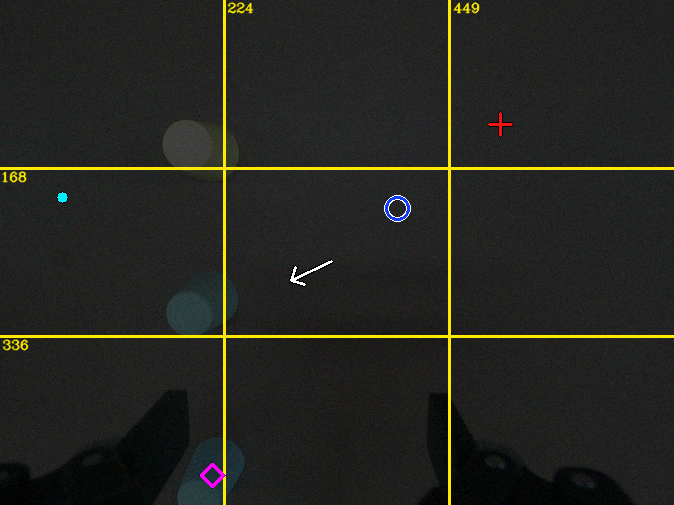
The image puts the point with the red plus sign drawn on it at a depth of 52.2 centimetres.
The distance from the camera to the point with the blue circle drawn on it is 54.0 centimetres.
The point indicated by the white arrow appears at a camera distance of 55.8 centimetres.
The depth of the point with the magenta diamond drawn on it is 50.4 centimetres.
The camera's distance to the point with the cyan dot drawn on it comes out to 55.2 centimetres.
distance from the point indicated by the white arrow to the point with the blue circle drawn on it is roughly 17.3 centimetres
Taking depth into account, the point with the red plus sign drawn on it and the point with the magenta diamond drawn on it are 57.4 centimetres apart.
